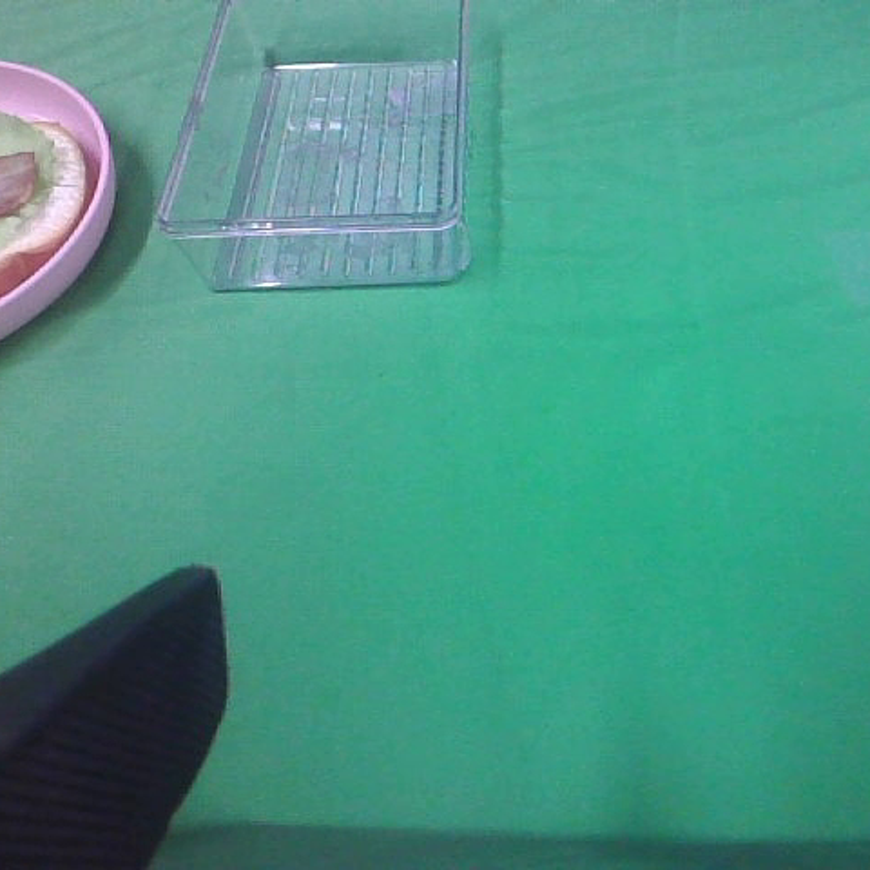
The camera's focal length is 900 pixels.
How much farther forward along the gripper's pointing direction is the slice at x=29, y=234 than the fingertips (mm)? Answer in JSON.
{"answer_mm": 327}
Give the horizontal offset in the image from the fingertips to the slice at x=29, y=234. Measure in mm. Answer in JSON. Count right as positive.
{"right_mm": -243}
